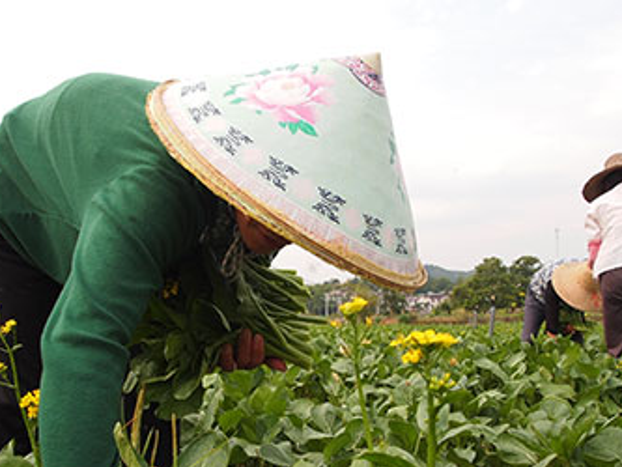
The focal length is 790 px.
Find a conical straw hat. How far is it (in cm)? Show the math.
Position in the image: (299, 159)
Edges: (169, 81), (423, 268)
Apparent size = sqrt((423 - 169)^2 + (268 - 81)^2) = 315 px
True size ≈ 42.5 cm
Depth = focal length * true size / apparent size = 790 * 42.5 / 315 = 106.6 cm
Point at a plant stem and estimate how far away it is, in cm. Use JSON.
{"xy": [370, 447], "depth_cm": 82.0}
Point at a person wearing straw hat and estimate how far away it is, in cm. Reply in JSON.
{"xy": [155, 213], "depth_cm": 114.6}
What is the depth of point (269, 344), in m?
1.58
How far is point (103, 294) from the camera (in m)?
1.05
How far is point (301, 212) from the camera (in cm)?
100.1
